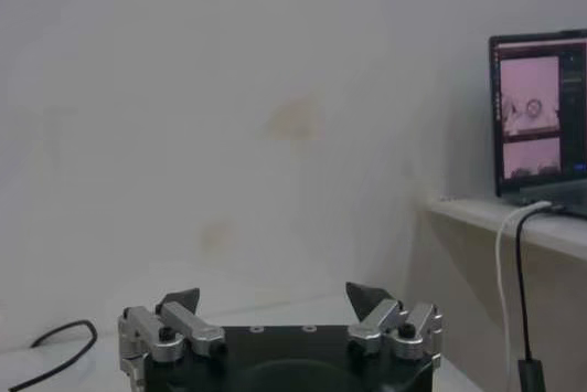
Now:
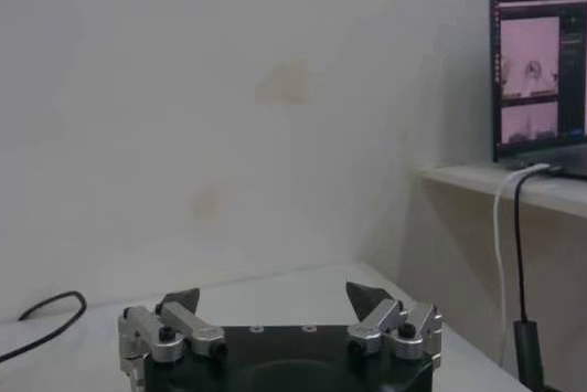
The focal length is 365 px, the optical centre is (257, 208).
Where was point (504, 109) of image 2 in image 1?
[506, 145]
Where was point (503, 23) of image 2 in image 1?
[503, 63]
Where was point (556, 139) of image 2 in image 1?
[559, 174]
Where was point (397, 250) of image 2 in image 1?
[403, 281]
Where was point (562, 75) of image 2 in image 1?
[563, 112]
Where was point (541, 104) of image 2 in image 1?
[543, 140]
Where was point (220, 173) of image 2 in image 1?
[228, 206]
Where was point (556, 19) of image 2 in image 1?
[555, 58]
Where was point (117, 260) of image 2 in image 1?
[127, 289]
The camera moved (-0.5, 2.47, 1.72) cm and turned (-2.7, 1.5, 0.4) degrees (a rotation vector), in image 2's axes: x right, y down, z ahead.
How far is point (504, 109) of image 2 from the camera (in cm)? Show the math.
Same point in image 1: (506, 145)
Lens distortion: small
Without the rotation = (506, 145) rotated by (2.7, -1.5, -0.4) degrees = (494, 127)
Shift in y = 127 - 109 = 18 px
Pixels from centre = 127 - 208 = -81 px
Depth = (focal length * move down - pixels from centre * move ahead) / shift = (365 * 2.47 - (-81) * 1.72) / 18 = (901.55 - (-139.32)) / 18 = 1040.87 / 18 = 57.8 cm
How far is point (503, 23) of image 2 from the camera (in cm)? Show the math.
Same point in image 1: (503, 63)
Lens distortion: small
Without the rotation = (503, 63) rotated by (2.7, -1.5, -0.4) degrees = (493, 44)
Shift in y = 44 - 23 = 21 px
Pixels from centre = 44 - 208 = -164 px
Depth = (focal length * move down - pixels from centre * move ahead) / shift = (365 * 2.47 - (-164) * 1.72) / 21 = (901.55 - (-282.08)) / 21 = 1183.63 / 21 = 56.4 cm
